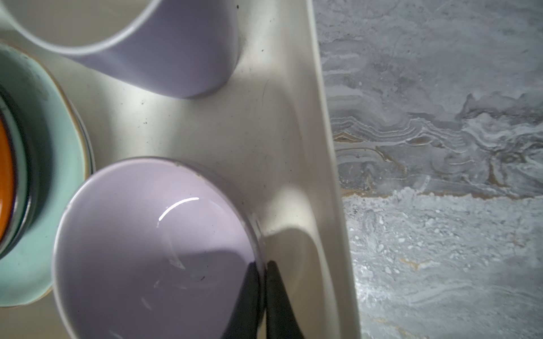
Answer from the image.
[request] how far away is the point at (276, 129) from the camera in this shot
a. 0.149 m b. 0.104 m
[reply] a. 0.149 m
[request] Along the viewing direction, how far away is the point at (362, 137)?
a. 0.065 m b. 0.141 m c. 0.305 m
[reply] b. 0.141 m
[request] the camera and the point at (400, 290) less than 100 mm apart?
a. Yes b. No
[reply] b. No
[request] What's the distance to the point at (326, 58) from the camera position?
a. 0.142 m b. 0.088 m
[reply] a. 0.142 m
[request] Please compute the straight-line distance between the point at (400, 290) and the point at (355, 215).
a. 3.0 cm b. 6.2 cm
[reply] b. 6.2 cm
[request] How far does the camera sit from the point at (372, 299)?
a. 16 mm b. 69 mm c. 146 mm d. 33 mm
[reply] c. 146 mm
